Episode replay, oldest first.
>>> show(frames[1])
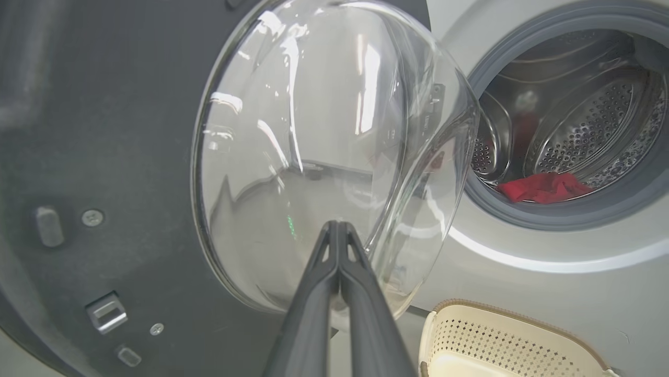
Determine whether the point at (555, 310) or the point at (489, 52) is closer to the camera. The point at (489, 52) is closest.
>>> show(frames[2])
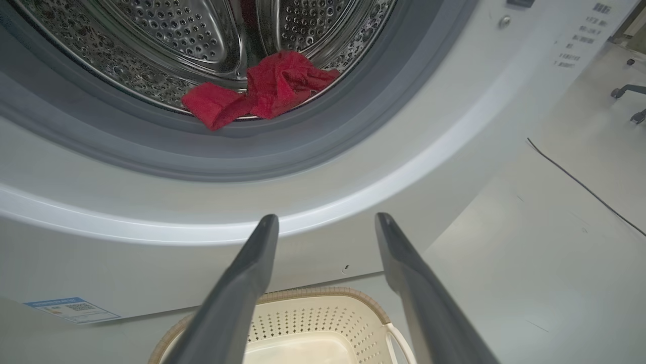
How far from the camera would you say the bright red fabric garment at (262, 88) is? The depth is 0.232 m.
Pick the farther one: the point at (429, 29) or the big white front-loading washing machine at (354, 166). It would be the big white front-loading washing machine at (354, 166).
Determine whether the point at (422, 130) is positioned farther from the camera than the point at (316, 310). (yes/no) no
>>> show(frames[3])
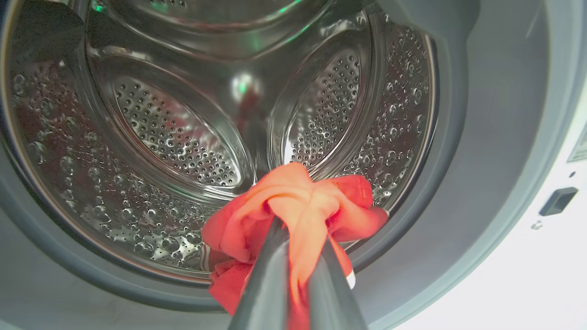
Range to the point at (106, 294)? 0.172 m from the camera.
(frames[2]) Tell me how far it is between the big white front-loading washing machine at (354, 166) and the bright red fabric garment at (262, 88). They're about 0.113 m apart.
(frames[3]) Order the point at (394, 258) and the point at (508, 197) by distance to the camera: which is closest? The point at (508, 197) is in front.
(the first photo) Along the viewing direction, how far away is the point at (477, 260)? Approximately 0.469 m.
